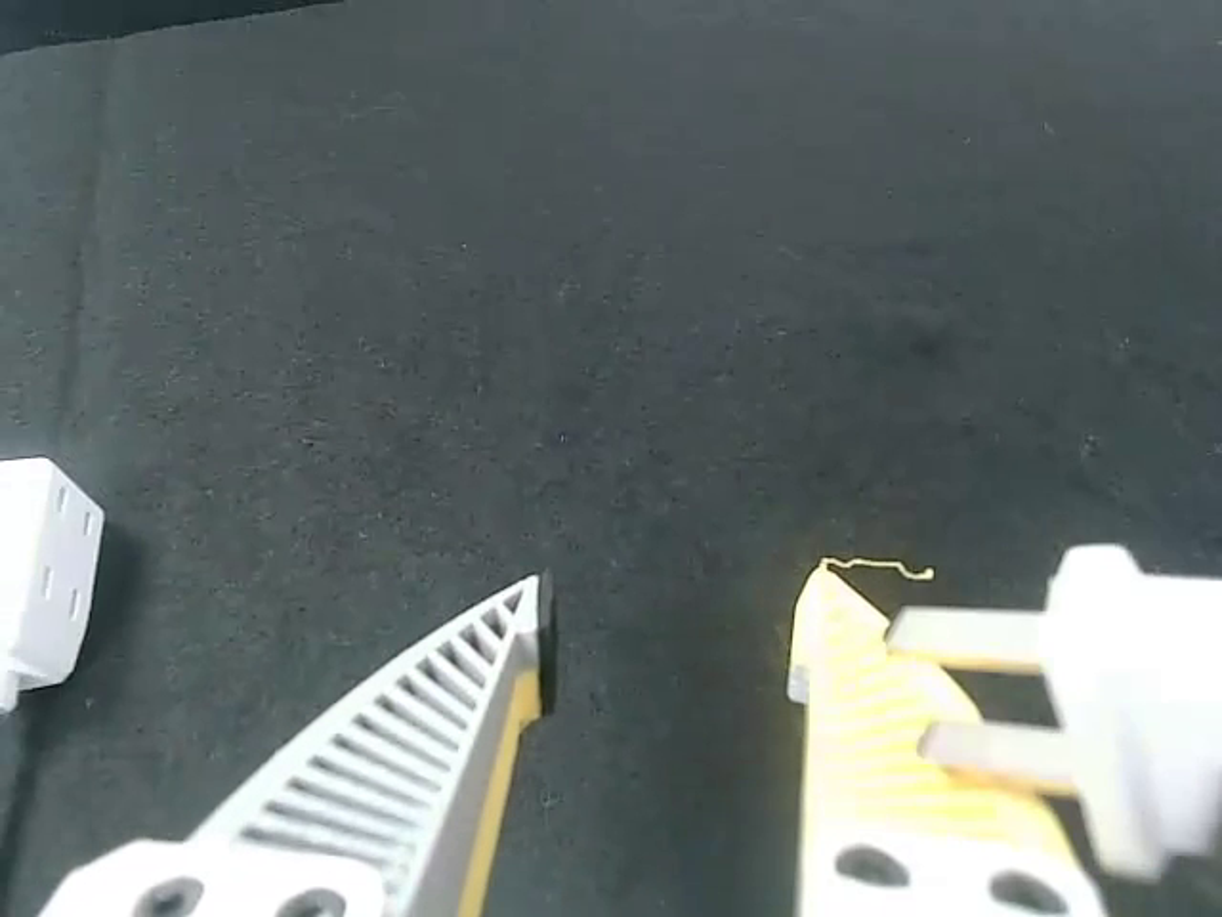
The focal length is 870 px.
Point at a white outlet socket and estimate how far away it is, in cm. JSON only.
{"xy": [41, 574], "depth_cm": 20.3}
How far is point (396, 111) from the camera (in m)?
0.341
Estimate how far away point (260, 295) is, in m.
0.285
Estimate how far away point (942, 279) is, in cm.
28.3
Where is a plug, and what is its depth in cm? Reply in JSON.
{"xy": [1131, 711], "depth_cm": 7.5}
